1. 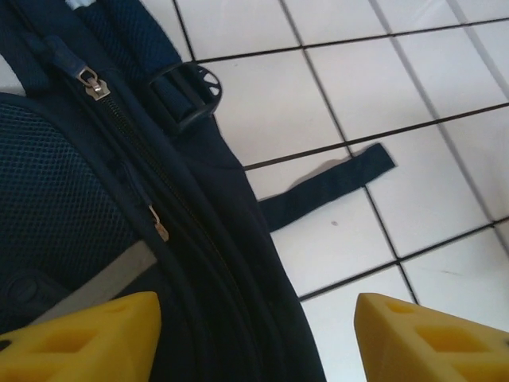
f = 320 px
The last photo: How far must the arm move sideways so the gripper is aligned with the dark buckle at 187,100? left 3.5 cm
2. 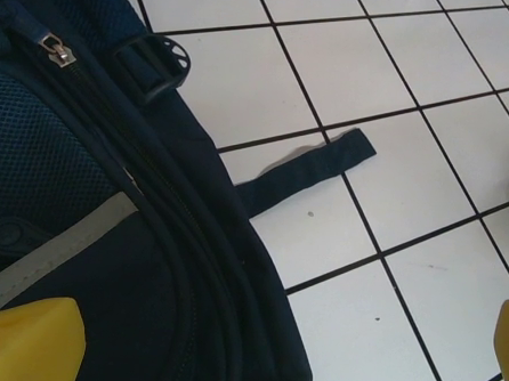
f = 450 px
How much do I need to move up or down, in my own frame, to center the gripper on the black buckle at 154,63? up 1.5 cm
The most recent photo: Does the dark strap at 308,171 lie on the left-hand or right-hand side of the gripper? right
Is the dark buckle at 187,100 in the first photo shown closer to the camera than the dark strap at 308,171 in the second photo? yep
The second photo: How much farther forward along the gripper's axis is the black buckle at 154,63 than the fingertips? 15.0 cm
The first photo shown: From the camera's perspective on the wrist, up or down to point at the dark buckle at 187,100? up
